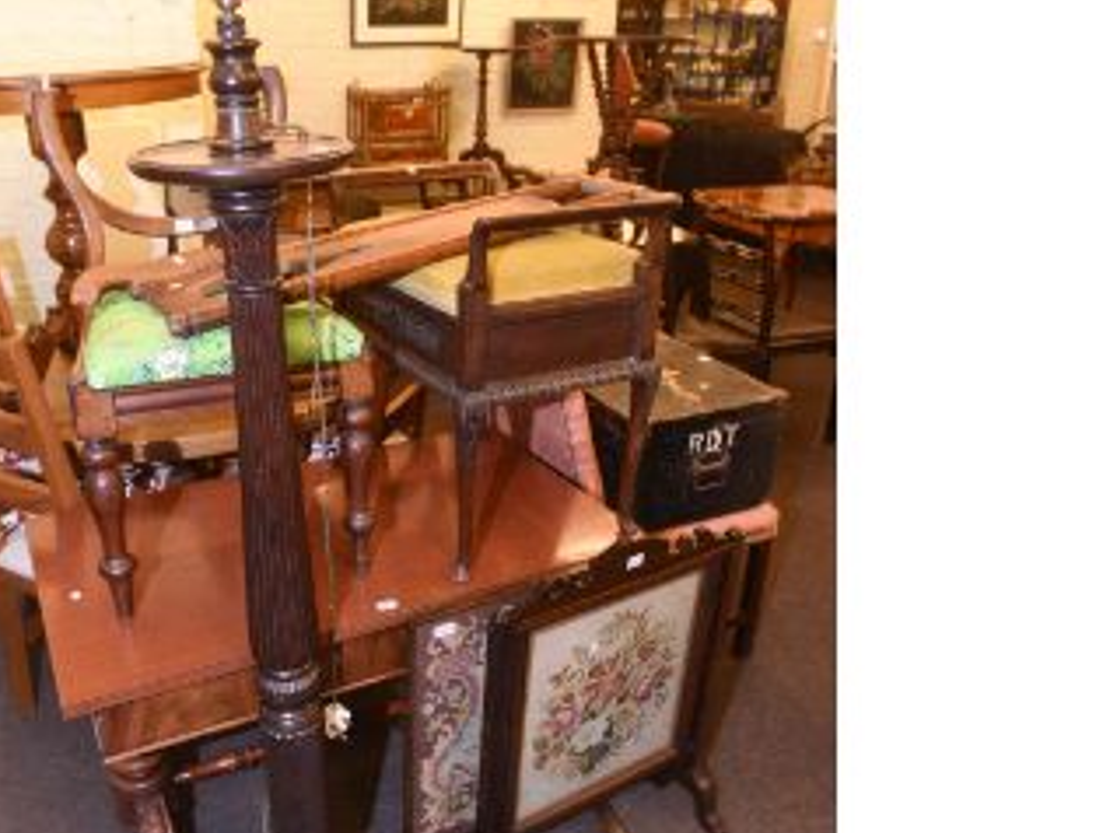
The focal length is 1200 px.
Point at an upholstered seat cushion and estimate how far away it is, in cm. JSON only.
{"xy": [194, 355], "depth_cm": 189.2}
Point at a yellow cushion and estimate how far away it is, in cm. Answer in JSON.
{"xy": [530, 271], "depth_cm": 197.4}
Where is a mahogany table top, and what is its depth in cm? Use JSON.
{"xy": [351, 607], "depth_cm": 193.7}
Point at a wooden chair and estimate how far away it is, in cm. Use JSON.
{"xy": [183, 393], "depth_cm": 190.3}
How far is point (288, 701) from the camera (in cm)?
164.2
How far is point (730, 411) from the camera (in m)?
2.450
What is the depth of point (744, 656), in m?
2.743
